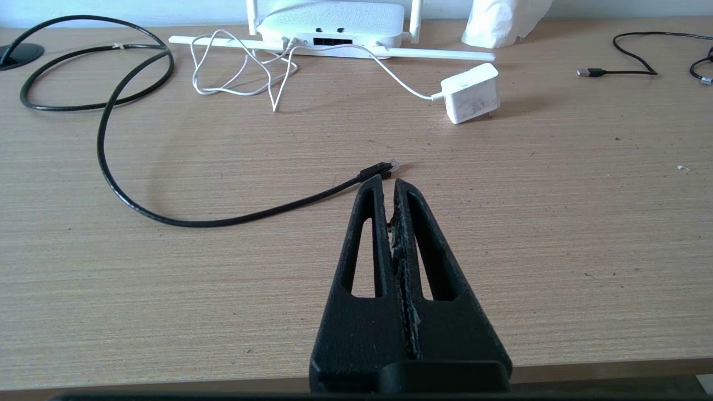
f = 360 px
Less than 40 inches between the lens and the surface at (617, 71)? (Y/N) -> Y
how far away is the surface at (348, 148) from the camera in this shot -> 14.9 inches, roughly.
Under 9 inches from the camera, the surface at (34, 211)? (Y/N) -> N
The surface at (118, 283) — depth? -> Approximately 10.8 inches.
